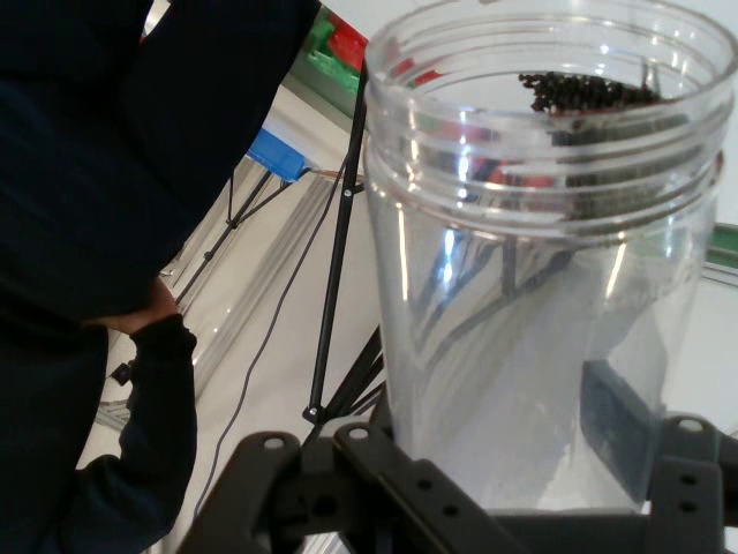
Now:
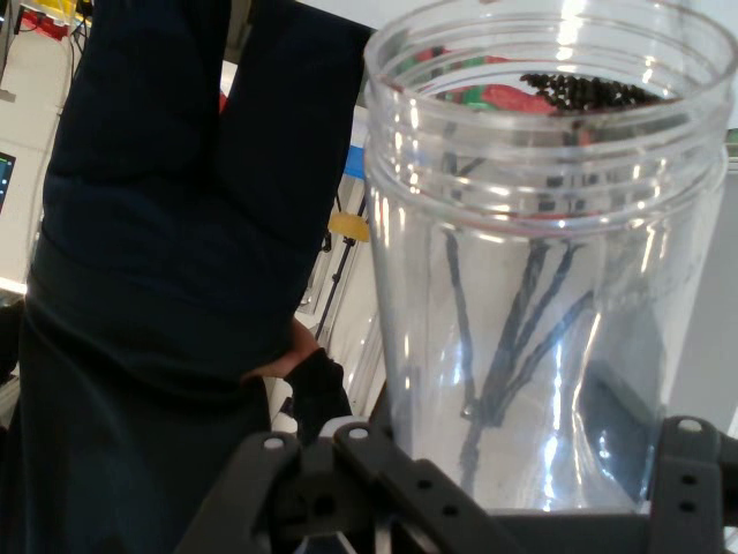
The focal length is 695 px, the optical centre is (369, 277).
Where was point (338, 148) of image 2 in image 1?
[255, 117]
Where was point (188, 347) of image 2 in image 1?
[35, 275]
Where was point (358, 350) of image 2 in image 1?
[209, 336]
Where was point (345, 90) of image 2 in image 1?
[278, 62]
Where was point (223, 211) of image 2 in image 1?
[116, 143]
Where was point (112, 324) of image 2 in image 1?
out of view
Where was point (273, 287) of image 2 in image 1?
[147, 238]
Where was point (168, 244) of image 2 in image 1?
[46, 158]
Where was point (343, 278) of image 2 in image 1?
[215, 258]
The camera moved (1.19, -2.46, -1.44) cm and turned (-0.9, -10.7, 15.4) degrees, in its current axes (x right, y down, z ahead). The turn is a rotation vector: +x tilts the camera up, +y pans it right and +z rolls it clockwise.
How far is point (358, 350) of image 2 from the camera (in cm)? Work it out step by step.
Match in image 1: (209, 336)
Lens distortion: small
Without the rotation = (209, 336) rotated by (0.9, 10.7, -15.4) degrees = (359, 346)
Disparity in y = 346 - 350 = -4 px, too small to triangulate
Depth by eye ≈ 310.0 cm
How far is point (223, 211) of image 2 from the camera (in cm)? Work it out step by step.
Match in image 1: (116, 143)
Lens distortion: small
Without the rotation = (116, 143) rotated by (0.9, 10.7, -15.4) degrees = (227, 191)
Disparity in y = 191 - 211 = -20 px
Pixels from centre = 191 - 277 = -86 px
Depth = (focal length · move down - pixels from centre · move ahead) / disparity = (695 · (-2.46) - (-86) · (-1.44)) / (-20) = (-1709.7 - 123.84) / (-20) = -1833.54 / (-20) = 91.7 cm
